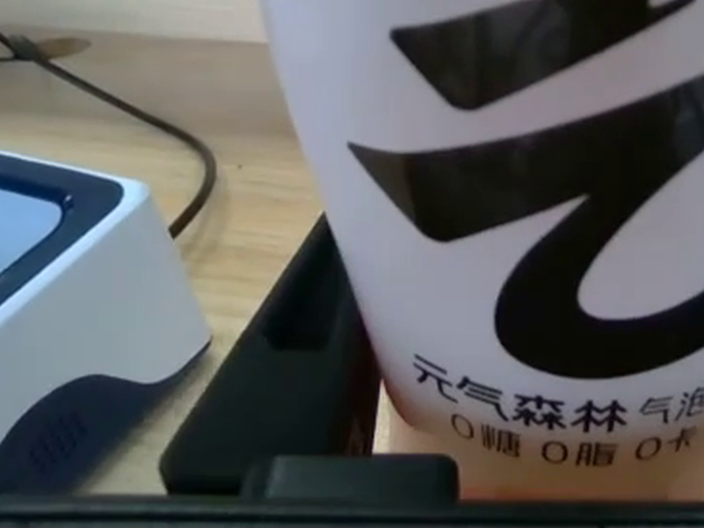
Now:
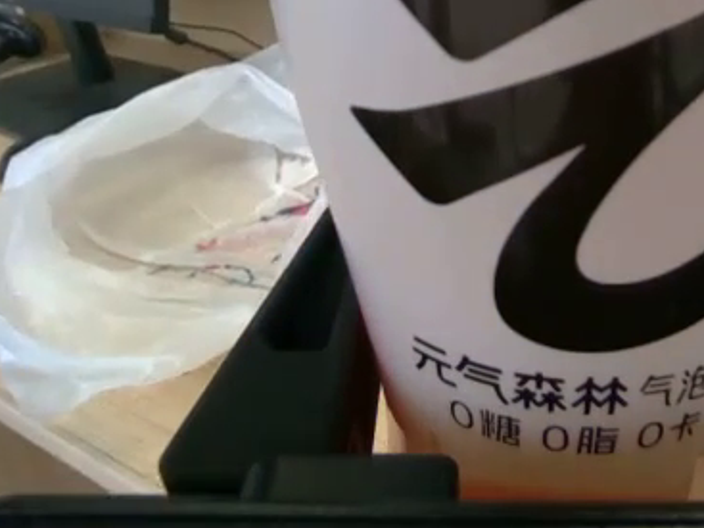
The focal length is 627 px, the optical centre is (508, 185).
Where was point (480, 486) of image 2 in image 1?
moved
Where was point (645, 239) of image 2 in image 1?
moved
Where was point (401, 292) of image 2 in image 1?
moved
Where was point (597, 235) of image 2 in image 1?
moved
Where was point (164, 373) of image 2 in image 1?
out of view
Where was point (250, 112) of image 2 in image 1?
out of view
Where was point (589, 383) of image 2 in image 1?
moved
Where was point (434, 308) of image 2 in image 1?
moved
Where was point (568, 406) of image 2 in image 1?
moved
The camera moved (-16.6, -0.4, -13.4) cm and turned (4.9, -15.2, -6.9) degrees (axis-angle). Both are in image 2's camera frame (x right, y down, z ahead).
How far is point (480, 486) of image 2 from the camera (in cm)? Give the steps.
In image 1: it moved, so can't triangulate
Depth by eye ≈ 8.3 cm
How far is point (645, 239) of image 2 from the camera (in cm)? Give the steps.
In image 1: it moved, so can't triangulate
Depth by eye ≈ 5.9 cm
